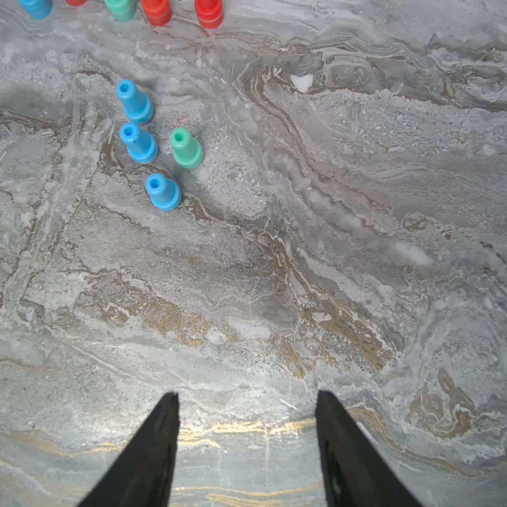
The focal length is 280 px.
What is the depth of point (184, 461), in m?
0.23
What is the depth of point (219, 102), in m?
0.27
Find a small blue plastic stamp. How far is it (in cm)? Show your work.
Location: (162, 189)
Edge pixels: (155, 173), (172, 209)
Apparent size = sqrt((172 - 155)^2 + (209 - 173)^2) = 40 px
True size ≈ 3.3 cm
Distance from the camera = focal length * true size / apparent size = 280 * 3.3 / 40 = 23.1 cm
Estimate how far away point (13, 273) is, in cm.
25.8
